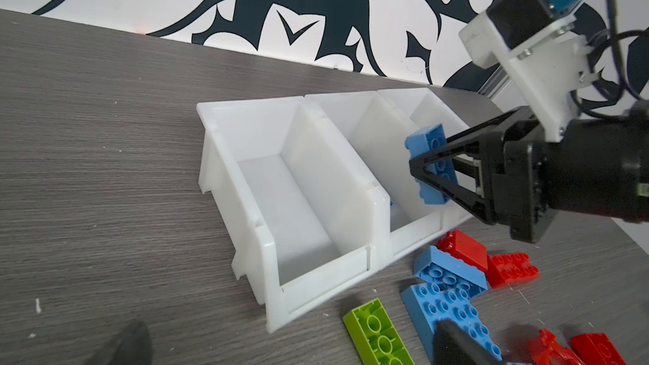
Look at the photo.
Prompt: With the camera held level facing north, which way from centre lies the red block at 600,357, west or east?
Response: east

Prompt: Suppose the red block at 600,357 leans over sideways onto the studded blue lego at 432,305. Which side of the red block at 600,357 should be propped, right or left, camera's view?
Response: left

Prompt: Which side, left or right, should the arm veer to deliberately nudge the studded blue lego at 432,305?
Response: right

